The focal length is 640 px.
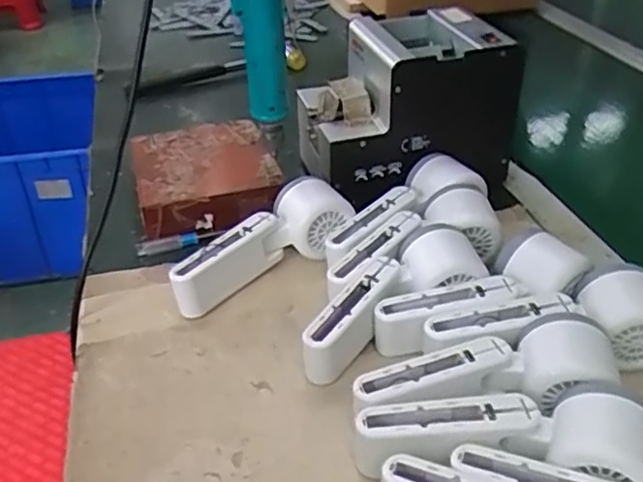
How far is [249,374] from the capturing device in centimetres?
44.6

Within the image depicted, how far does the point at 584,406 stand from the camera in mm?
362

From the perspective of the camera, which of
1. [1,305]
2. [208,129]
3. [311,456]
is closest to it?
[311,456]

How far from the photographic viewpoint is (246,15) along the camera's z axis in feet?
1.71

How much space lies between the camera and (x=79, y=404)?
42.9cm

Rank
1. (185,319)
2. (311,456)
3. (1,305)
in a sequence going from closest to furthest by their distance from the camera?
(311,456), (185,319), (1,305)

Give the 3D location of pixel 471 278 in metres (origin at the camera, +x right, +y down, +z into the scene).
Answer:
(0.108, 0.027, 0.465)

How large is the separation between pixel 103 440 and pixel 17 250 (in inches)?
54.71

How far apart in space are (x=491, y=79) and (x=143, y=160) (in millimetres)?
335

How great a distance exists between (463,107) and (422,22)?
0.399 feet

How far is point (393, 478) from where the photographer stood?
13.21 inches

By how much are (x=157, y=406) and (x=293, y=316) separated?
4.91 inches

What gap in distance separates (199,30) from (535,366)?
86.3 centimetres

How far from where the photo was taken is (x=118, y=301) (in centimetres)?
51.8

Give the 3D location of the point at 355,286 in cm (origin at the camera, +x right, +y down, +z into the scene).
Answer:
(2.5, 3.2, 46.3)

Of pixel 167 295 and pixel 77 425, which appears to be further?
pixel 167 295

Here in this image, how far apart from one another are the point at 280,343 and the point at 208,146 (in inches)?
10.39

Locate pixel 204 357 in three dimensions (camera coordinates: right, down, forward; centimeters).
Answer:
(-8.4, 8.4, 46.3)

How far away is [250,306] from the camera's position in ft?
1.67

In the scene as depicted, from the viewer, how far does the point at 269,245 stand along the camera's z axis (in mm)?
530

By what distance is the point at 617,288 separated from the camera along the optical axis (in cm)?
43.6

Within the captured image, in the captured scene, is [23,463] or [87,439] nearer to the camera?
[87,439]

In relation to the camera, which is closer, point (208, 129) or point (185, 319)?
point (185, 319)
